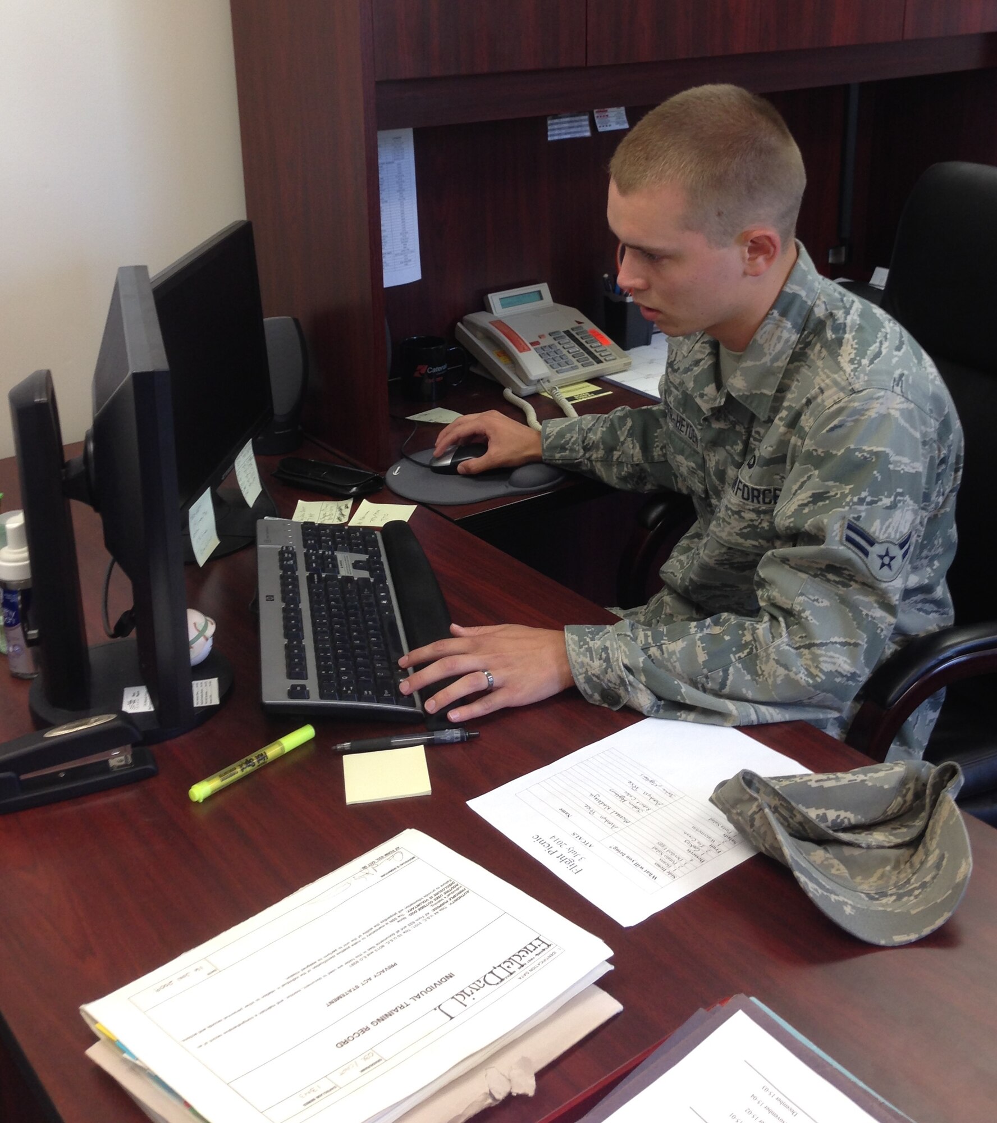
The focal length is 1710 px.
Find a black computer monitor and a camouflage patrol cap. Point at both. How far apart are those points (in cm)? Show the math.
Black computer monitor: pixel (128, 529), depth ≈ 152.2 cm
Camouflage patrol cap: pixel (862, 841), depth ≈ 147.9 cm
Difference in the image plane ≈ 70.0 cm
Depth difference = 152.2 − 147.9 = 4.3 cm
Distance = √(difference in the image plane² + depth difference²) = √(70.0² + 4.3²) = 70.1 cm
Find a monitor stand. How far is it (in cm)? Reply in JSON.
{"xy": [127, 677], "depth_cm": 170.1}
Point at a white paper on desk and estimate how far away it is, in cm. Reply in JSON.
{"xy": [633, 812], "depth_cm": 153.9}
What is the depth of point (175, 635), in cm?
155.0
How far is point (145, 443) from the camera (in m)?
1.448
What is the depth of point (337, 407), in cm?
228.9
